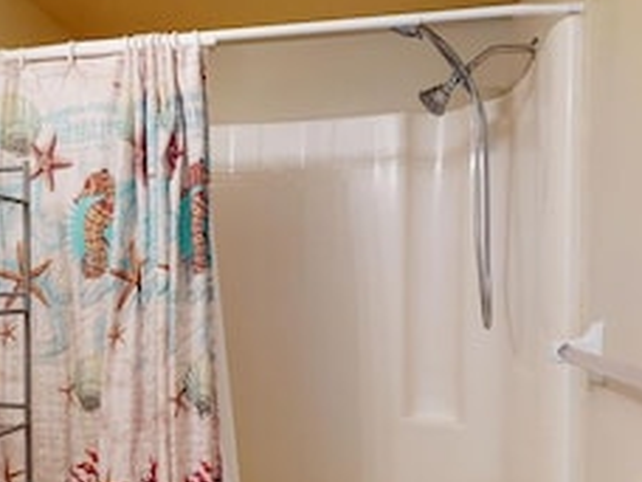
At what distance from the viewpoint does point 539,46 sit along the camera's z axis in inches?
74.0

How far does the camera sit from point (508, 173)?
220 centimetres

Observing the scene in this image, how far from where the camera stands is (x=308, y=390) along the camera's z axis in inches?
95.5

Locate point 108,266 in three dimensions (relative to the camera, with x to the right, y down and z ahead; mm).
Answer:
(-507, 62, 1622)

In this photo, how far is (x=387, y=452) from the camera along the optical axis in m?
2.35

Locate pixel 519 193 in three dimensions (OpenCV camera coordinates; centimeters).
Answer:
(53, -12, 208)

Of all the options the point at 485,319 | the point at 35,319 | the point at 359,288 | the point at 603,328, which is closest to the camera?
the point at 603,328

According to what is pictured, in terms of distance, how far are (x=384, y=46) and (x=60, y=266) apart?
4.46 ft

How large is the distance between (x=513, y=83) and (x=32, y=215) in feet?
4.61

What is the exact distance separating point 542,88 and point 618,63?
474 millimetres

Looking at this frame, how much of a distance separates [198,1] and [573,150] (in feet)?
3.81

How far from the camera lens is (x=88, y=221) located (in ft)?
5.34

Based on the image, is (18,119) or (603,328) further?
(18,119)

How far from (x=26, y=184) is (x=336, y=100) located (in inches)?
47.6

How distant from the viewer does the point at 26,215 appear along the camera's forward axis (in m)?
1.59

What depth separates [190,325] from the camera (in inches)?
63.7

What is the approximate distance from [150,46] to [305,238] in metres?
0.98

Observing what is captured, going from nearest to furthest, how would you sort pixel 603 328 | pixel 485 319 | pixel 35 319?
pixel 603 328 < pixel 35 319 < pixel 485 319

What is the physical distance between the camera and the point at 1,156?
67.2 inches

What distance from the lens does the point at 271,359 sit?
8.04 ft

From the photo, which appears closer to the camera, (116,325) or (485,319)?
(116,325)

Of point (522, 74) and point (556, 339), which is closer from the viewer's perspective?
point (556, 339)

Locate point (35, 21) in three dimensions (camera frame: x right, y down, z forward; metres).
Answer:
(-0.87, -0.66, 2.09)
